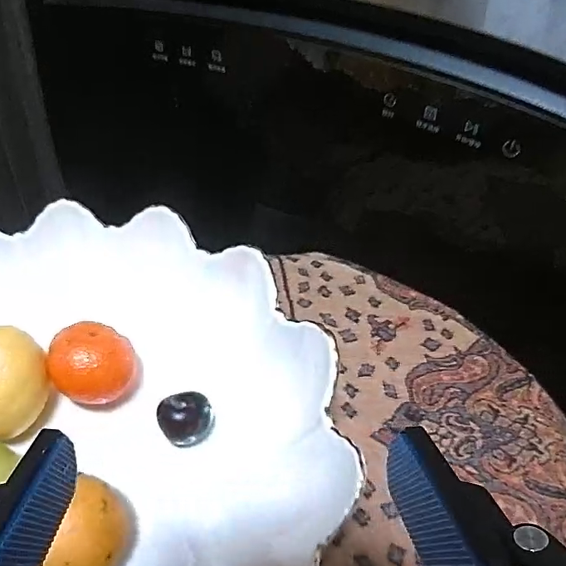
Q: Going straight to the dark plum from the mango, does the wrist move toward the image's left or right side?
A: right
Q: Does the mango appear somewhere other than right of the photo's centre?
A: yes
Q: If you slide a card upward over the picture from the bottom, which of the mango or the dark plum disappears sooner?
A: the mango
